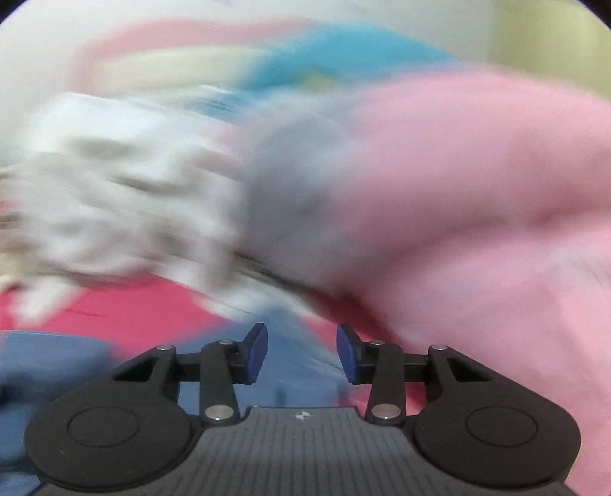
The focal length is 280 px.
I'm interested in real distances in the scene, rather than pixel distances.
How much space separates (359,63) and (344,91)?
0.557 ft

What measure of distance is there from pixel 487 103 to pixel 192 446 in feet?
0.793

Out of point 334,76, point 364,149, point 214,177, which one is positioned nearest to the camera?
point 364,149

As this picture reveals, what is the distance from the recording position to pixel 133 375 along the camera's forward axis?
0.068m

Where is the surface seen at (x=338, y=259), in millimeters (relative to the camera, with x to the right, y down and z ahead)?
(28, -4, 238)

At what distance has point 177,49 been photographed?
0.832 metres

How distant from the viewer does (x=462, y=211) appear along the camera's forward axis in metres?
0.157

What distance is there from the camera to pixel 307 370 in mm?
228

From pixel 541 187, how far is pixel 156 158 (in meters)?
0.377

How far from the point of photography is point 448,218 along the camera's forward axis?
0.163 meters

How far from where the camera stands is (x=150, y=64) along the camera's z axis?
83.4 cm

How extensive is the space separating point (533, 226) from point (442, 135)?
0.087m

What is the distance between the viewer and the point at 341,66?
34.7 cm

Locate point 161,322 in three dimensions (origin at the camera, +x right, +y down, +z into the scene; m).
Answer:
(-0.144, 0.058, 0.256)

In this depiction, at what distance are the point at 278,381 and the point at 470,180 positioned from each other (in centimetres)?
20.4

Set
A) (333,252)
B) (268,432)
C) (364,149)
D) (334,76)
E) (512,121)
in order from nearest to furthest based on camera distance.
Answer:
(268,432) < (512,121) < (364,149) < (333,252) < (334,76)

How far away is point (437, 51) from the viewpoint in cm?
31.6

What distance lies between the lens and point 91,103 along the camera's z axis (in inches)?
10.52

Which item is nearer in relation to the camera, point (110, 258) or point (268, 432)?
point (268, 432)

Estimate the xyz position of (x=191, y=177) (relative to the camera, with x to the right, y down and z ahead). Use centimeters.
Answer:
(-13.2, -10.1, 30.2)

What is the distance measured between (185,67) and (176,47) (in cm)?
11.4

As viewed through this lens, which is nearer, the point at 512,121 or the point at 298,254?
the point at 512,121

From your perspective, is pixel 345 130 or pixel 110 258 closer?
pixel 345 130
